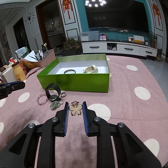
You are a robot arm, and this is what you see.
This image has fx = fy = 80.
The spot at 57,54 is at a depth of 2.67 m.
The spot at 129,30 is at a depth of 1.44 m.
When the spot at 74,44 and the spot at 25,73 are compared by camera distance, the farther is the spot at 74,44.
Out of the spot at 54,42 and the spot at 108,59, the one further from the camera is the spot at 54,42.
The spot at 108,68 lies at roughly 0.24 m from the camera.
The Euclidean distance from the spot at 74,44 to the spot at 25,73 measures 1.73 m.
